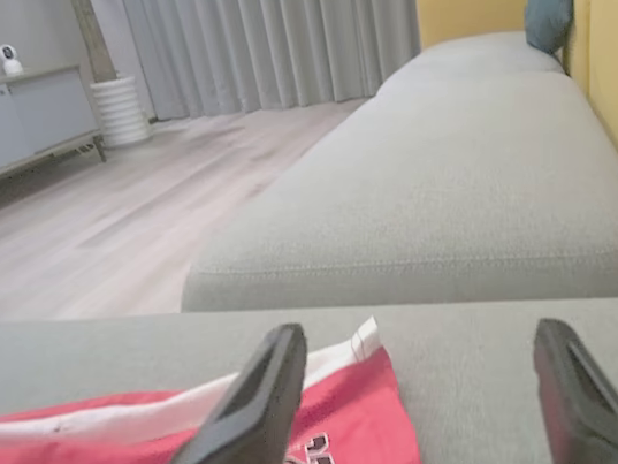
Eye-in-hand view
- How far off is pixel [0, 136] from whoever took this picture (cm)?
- 272.1 cm
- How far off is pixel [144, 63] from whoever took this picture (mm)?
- 4272 mm
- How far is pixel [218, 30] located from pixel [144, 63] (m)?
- 0.615 m
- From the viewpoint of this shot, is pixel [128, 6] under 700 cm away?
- Yep
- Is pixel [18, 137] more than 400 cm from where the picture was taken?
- Nope
